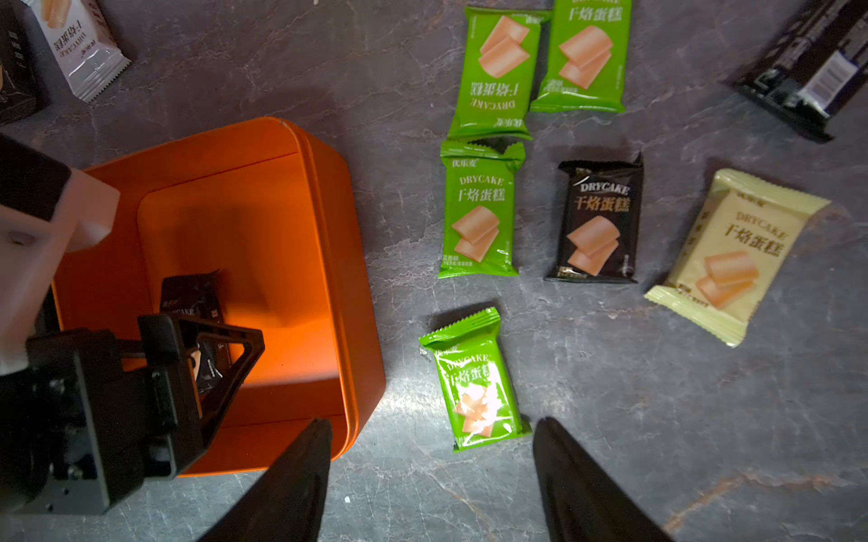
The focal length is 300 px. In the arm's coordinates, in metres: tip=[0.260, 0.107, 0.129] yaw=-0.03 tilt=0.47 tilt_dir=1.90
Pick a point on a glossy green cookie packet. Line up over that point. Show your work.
Glossy green cookie packet: at (473, 380)
Where the gripper would land: (457, 343)
Gap right in the picture ≈ 0.011 m
Gap up in the picture ≈ -0.023 m
Picture right, in the arm's axes = (cos(yaw), sin(yaw)) = (cos(-0.03), sin(-0.03)) = (1.000, -0.030)
Picture up, in the arm's axes = (-sin(yaw), cos(yaw)) = (0.030, 1.000)
Move = gap right · picture right + gap up · picture up = 0.011 · (1.000, -0.030) + (-0.023) · (0.030, 1.000) = (0.010, -0.023) m
Goal = tip + move = (0.260, 0.107) + (0.010, -0.023) = (0.270, 0.084) m
Length of the move = √(0.010² + (-0.023)²) = 0.025 m
Already lined up (within 0.02 m)? 0.025 ≥ 0.02, so no
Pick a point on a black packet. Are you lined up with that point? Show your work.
Black packet: at (597, 220)
Where the gripper would land: (457, 343)
Gap right in the picture ≈ 0.083 m
Gap up in the picture ≈ 0.075 m
Picture right, in the arm's axes = (cos(yaw), sin(yaw)) = (cos(-0.03), sin(-0.03)) = (1.000, -0.030)
Picture up, in the arm's axes = (-sin(yaw), cos(yaw)) = (0.030, 1.000)
Move = gap right · picture right + gap up · picture up = 0.083 · (1.000, -0.030) + 0.075 · (0.030, 1.000) = (0.085, 0.073) m
Goal = tip + move = (0.260, 0.107) + (0.085, 0.073) = (0.345, 0.180) m
Length of the move = √(0.085² + 0.073²) = 0.112 m
Lined up (within 0.02 m)? 0.112 ≥ 0.02, so no
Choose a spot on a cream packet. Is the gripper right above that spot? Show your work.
Cream packet: at (738, 254)
Where the gripper would land: (457, 343)
Gap right in the picture ≈ 0.157 m
Gap up in the picture ≈ 0.056 m
Picture right, in the arm's axes = (cos(yaw), sin(yaw)) = (cos(-0.03), sin(-0.03)) = (1.000, -0.030)
Picture up, in the arm's axes = (-sin(yaw), cos(yaw)) = (0.030, 1.000)
Move = gap right · picture right + gap up · picture up = 0.157 · (1.000, -0.030) + 0.056 · (0.030, 1.000) = (0.159, 0.051) m
Goal = tip + move = (0.260, 0.107) + (0.159, 0.051) = (0.419, 0.158) m
Length of the move = √(0.159² + 0.051²) = 0.167 m
Lined up (within 0.02 m)? 0.167 ≥ 0.02, so no
